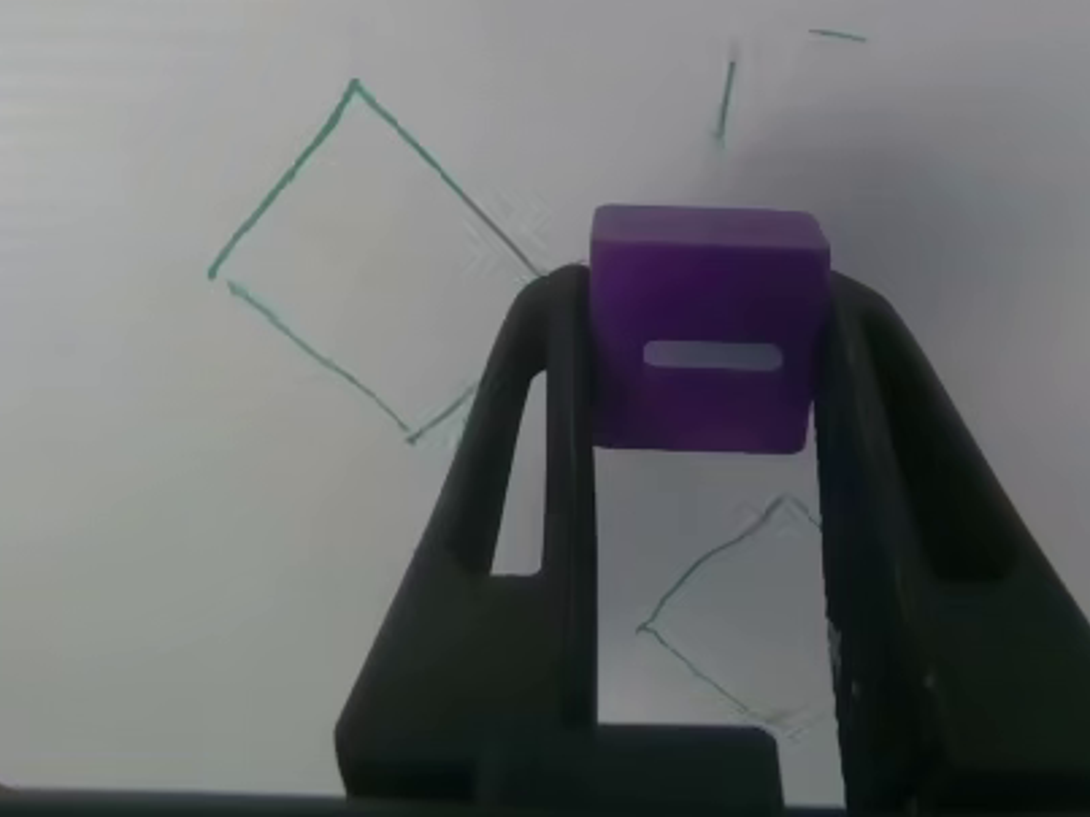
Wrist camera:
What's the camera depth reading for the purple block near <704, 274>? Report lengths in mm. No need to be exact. Looks like 108 mm.
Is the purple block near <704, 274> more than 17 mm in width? Yes.
